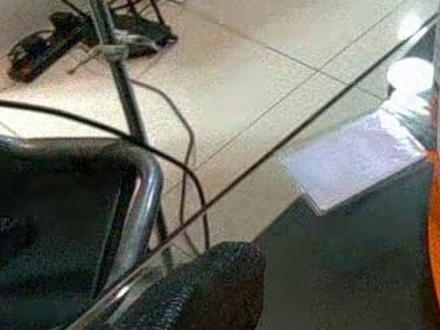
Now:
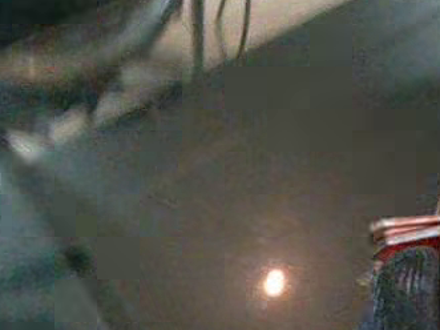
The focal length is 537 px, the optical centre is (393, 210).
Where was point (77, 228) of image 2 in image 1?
out of view
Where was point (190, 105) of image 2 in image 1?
out of view
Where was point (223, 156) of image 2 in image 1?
out of view
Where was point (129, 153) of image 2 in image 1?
out of view
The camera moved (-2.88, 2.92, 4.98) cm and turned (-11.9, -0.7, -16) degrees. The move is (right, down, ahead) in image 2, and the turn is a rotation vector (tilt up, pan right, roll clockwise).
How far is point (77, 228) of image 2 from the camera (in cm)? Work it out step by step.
Same point in image 1: out of view, so can't triangulate
Depth by eye: about 19.8 cm
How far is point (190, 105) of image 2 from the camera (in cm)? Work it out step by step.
Same point in image 1: out of view, so can't triangulate
Depth by eye: about 22.5 cm
